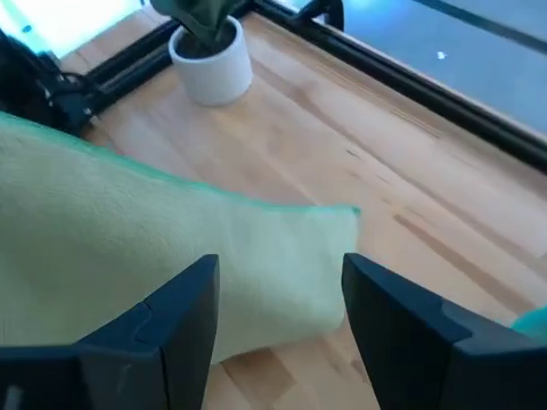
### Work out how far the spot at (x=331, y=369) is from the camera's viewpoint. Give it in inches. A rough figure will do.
about 13 inches

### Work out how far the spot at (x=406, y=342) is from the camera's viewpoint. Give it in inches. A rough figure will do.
about 3 inches

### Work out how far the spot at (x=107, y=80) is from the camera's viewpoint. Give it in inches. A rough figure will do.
about 22 inches

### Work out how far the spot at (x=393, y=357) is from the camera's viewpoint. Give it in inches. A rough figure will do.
about 3 inches

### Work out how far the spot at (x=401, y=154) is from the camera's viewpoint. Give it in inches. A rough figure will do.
about 17 inches

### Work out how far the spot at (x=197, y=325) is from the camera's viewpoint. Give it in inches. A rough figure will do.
about 3 inches

